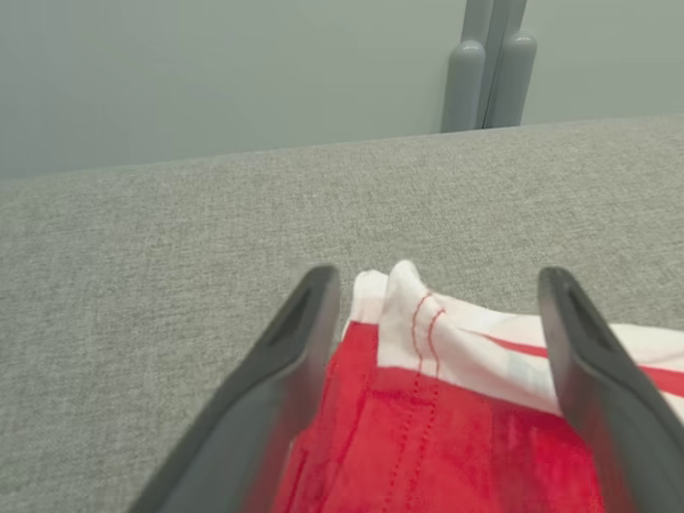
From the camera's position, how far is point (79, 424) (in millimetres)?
134

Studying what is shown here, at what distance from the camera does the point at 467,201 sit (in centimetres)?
17.6

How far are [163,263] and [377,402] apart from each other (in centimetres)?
8.1

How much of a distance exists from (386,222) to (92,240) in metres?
0.09

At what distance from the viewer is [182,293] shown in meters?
0.16

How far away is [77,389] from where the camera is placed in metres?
0.14

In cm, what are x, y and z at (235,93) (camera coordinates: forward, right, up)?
(48.5, -9.5, 15.0)

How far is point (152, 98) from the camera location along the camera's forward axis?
476 millimetres

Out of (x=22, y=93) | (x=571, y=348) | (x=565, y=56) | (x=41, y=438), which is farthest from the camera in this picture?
(x=565, y=56)

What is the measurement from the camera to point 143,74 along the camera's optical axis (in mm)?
456

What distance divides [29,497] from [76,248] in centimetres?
7.6

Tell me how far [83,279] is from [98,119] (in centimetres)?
37.1

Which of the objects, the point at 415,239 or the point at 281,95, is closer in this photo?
the point at 415,239

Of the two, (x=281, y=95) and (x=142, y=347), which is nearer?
(x=142, y=347)

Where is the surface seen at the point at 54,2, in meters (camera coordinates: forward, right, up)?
(0.400, -0.209, 0.187)

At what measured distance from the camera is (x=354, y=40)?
46.6 centimetres

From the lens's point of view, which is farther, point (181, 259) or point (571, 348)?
point (181, 259)

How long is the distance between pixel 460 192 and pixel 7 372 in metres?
0.14

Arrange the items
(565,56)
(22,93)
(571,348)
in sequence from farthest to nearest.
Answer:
(565,56) → (22,93) → (571,348)

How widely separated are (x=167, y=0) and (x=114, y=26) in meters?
0.05

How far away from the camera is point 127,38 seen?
0.43 meters

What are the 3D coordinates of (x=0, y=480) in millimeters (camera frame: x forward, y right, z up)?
(126, -78, -52)

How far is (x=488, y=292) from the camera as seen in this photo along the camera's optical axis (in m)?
0.15
